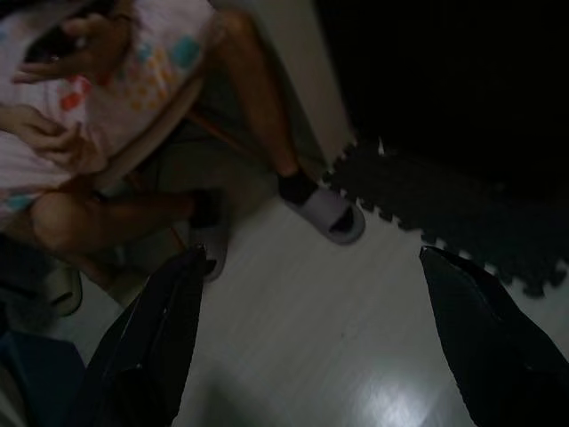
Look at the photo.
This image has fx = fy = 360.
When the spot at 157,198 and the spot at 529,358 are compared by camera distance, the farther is the spot at 157,198.
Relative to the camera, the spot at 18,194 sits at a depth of 62.5 centimetres.
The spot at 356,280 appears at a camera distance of 84.1 centimetres.
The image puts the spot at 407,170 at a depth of 90.2 centimetres.
